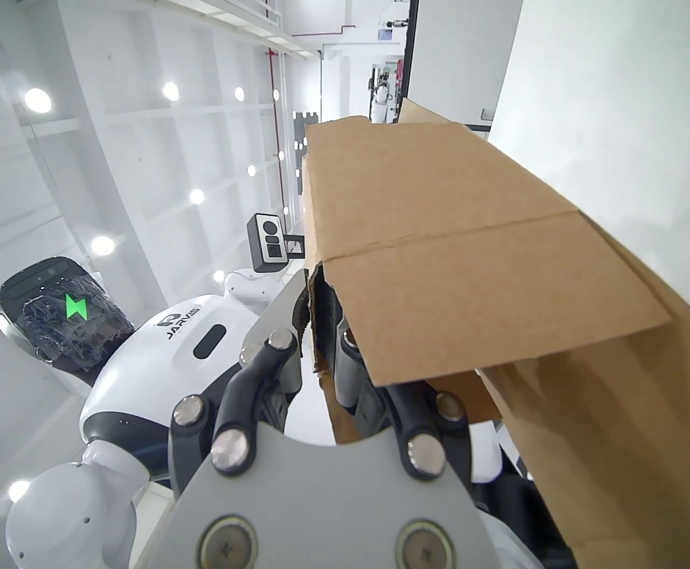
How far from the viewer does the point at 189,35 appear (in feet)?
14.03

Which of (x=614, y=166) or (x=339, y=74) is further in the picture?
(x=339, y=74)

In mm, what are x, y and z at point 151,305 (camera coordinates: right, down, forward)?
(-3053, 455, 4088)

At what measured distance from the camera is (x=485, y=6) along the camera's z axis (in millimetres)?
653

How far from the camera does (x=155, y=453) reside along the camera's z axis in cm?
32.0

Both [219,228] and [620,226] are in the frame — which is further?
[219,228]

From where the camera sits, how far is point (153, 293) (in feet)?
13.12

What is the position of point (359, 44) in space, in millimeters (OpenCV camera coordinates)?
(507, -6121, 6482)

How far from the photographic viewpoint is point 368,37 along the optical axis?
20.189ft

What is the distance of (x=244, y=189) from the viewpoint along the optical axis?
244.89 inches

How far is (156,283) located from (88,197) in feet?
4.66

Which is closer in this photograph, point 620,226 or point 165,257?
point 620,226

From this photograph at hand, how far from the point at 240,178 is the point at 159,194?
7.321ft

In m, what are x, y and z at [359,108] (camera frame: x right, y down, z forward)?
(0.529, -4.787, 7.207)

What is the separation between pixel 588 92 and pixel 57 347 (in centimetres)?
83.0

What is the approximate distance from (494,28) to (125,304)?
485.9cm

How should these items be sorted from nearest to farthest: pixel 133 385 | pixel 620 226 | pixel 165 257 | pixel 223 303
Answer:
1. pixel 620 226
2. pixel 133 385
3. pixel 223 303
4. pixel 165 257

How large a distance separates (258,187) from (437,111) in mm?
6635

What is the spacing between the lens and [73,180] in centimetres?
294.7

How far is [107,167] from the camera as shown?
3087 millimetres

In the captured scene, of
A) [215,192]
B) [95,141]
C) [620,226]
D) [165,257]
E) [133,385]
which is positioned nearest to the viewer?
[620,226]

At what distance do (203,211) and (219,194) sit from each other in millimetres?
603

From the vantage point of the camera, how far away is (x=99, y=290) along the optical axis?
46.5 cm
